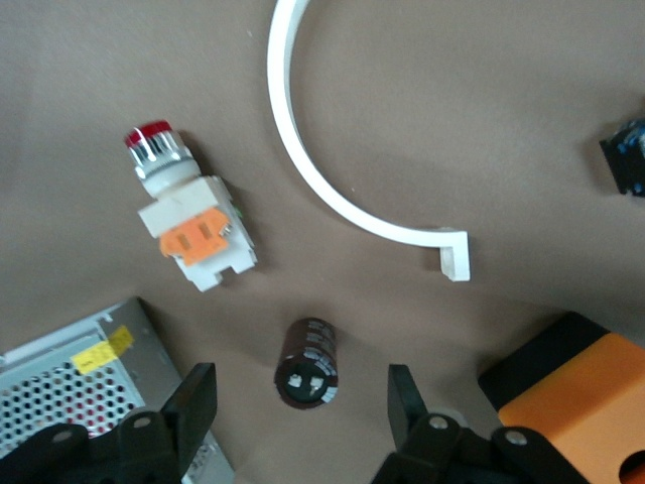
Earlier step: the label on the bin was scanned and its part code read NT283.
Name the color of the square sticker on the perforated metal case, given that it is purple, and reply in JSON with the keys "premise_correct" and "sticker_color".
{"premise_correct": false, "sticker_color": "yellow"}
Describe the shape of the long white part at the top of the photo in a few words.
A curved arc with a hooked end
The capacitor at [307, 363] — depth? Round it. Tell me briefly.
Maybe 18 centimeters.
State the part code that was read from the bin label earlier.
NT283
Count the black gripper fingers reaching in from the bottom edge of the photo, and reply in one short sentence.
There are two black gripper fingers.
